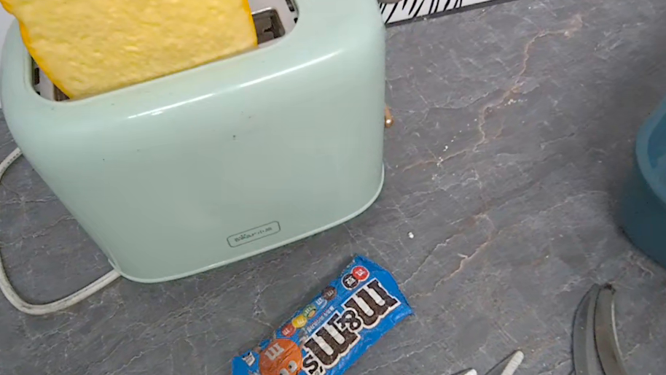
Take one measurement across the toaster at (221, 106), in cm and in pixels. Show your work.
True size ~ 20.5 cm
Edge pixels: (38, 173), (384, 48)
Size in the image = sqrt((384 - 38)**2 + (173 - 48)**2) = 368 px
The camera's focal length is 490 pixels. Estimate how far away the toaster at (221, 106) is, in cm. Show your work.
Distance from the camera = focal length * true size / size in the image = 490 * 20.5 / 368 = 27.3 cm
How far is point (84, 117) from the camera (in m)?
0.25
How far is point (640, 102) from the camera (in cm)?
44.2
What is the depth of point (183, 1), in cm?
23.7
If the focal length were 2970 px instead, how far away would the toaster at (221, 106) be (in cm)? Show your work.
Distance from the camera = focal length * true size / size in the image = 2970 * 20.5 / 368 = 165.4 cm
